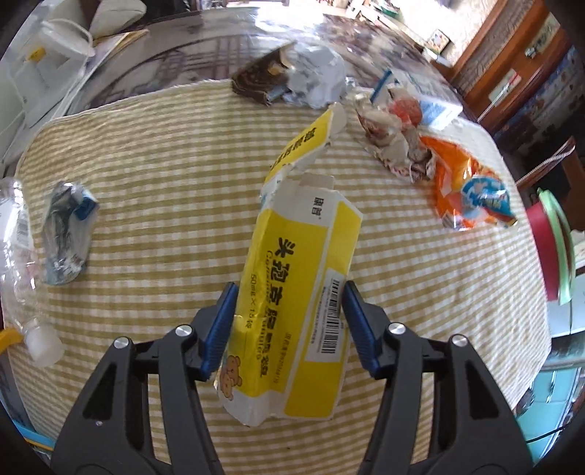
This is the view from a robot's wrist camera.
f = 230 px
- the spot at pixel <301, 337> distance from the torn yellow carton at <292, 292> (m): 0.02
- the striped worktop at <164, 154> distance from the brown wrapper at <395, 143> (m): 0.18
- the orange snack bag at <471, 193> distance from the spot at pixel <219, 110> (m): 0.22
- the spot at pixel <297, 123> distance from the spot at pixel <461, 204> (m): 0.15
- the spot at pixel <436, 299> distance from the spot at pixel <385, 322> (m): 0.10
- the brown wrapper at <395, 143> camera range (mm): 149
